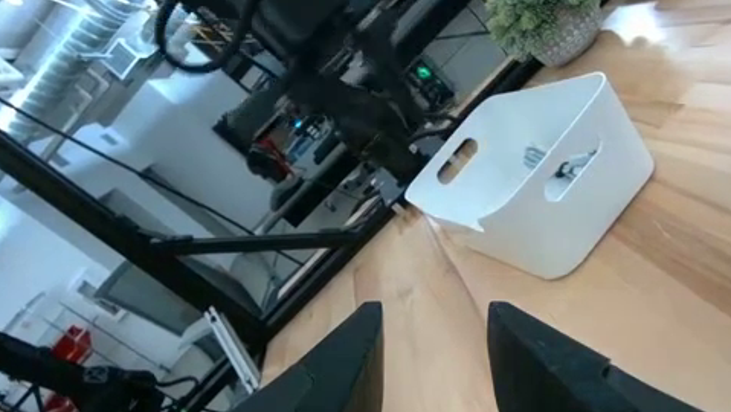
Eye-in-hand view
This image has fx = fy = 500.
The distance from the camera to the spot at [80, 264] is 3.849m.
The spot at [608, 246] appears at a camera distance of 0.338m.
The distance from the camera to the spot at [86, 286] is 3.860m.
